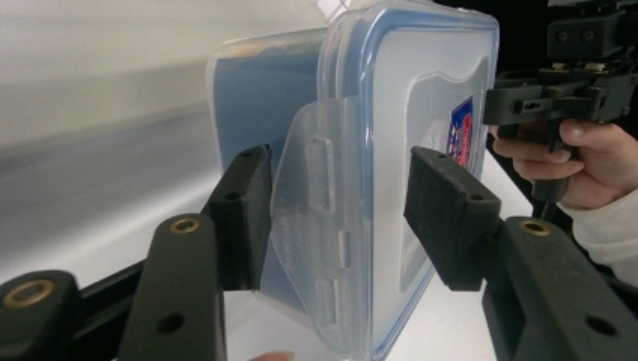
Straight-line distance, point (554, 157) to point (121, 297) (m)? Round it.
Around 0.31 m

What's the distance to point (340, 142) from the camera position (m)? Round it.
Around 0.10 m

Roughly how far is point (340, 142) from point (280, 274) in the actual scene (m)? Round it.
Around 0.08 m

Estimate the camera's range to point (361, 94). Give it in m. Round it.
Around 0.09 m

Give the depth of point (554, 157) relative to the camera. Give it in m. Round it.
Around 0.26 m

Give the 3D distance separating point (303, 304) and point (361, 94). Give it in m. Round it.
Around 0.10 m

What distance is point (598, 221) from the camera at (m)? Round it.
Around 0.29 m

